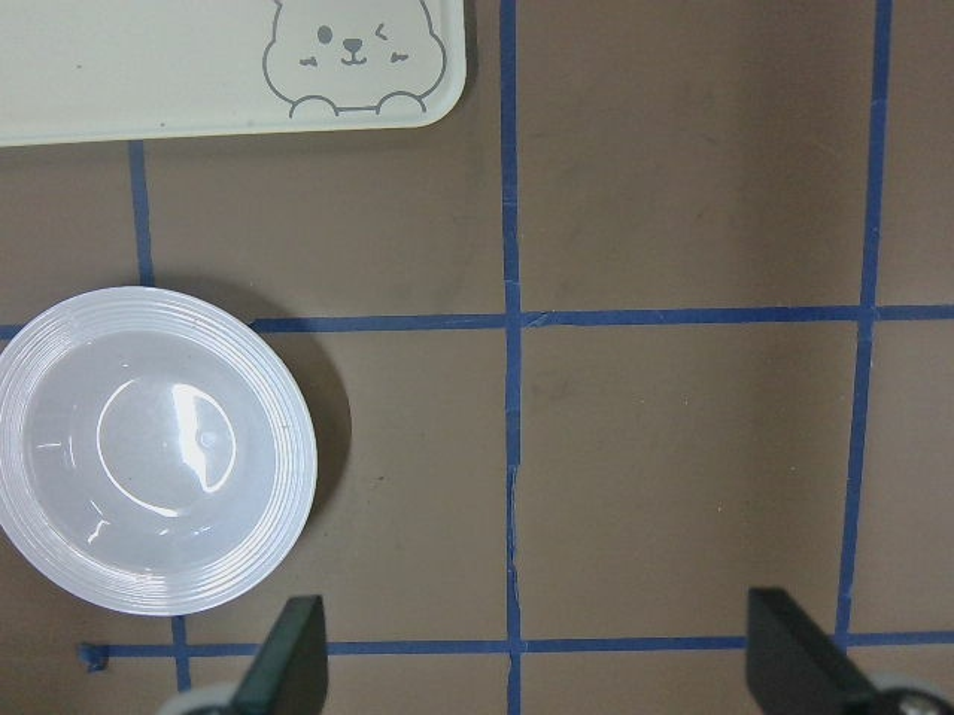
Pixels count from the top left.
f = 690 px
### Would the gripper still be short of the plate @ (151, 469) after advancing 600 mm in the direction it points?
No.

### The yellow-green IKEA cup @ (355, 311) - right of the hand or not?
I can't find the yellow-green IKEA cup in this picture.

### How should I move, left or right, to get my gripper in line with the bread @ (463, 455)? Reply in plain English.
I can't tell, because I don't see any bread.

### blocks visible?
No.

